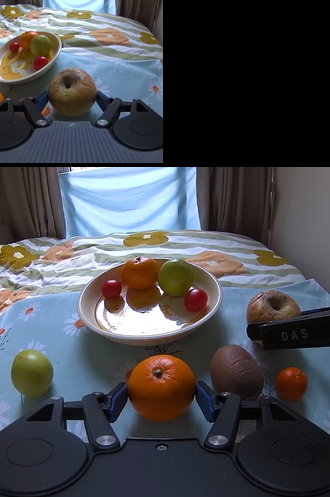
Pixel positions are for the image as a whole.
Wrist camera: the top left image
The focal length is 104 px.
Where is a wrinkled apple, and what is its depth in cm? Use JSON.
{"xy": [71, 91], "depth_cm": 11.3}
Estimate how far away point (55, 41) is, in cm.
26.2
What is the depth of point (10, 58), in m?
0.261
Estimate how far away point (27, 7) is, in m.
1.231
